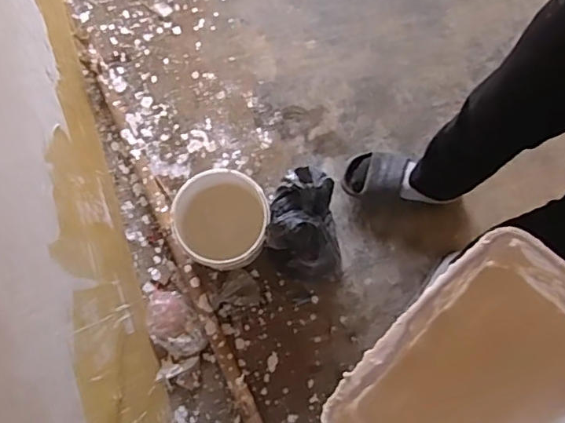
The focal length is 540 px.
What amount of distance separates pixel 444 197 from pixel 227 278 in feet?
1.557

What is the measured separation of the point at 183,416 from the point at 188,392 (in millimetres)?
49

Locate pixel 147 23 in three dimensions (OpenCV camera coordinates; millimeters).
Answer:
(-312, -434, 1224)

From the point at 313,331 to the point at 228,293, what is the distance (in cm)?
19.6

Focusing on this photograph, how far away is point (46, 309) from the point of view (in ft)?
1.973

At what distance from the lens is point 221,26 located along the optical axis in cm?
123.6

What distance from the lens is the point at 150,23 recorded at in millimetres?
1224

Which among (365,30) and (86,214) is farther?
(365,30)

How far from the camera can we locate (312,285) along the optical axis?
1.159m

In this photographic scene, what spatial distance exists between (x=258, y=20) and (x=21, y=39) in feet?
1.910

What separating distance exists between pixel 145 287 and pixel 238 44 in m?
0.584

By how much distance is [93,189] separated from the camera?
0.969 m

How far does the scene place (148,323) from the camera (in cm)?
108.2

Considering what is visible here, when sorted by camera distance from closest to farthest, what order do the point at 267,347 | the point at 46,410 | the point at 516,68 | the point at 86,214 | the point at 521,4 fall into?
the point at 46,410
the point at 516,68
the point at 86,214
the point at 267,347
the point at 521,4

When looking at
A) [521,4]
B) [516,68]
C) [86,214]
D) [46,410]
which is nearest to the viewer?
[46,410]

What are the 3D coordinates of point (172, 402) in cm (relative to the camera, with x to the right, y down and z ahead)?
(-22.6, 38.9, 110.3)

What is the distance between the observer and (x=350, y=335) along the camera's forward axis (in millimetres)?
1139

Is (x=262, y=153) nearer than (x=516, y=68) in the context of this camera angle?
No

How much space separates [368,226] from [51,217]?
0.703m

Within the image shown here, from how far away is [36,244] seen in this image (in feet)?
2.038

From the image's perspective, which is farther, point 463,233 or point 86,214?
point 463,233

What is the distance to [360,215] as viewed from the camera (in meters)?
1.193

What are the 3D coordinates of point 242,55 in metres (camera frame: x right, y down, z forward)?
(-0.092, -0.357, 1.226)
